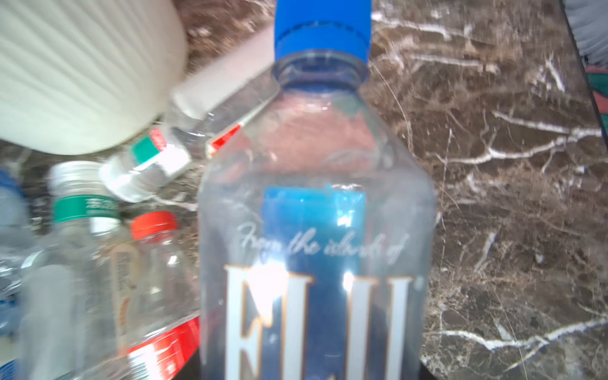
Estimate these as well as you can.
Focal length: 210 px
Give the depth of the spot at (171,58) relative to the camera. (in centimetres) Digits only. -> 21
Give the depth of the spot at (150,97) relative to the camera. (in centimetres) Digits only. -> 21
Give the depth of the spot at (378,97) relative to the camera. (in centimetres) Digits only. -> 24
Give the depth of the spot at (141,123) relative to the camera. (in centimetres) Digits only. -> 22
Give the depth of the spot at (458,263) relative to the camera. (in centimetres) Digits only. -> 20
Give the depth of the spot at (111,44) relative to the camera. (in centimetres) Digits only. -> 16
